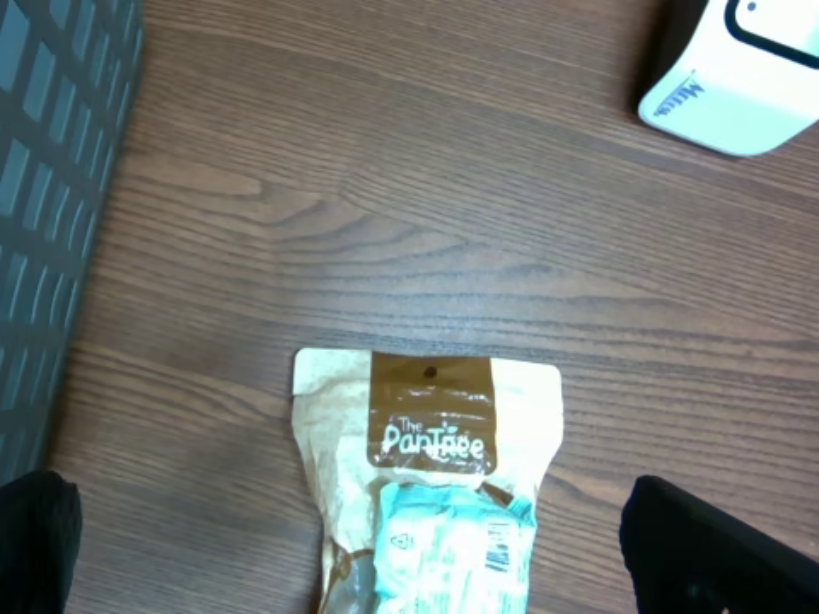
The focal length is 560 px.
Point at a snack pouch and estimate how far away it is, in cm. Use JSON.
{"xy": [427, 432], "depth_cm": 29.6}
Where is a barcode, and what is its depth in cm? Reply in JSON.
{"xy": [499, 529], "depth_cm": 27.1}
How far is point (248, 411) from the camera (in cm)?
32.7
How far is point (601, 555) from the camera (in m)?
0.331
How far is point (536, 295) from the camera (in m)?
0.345
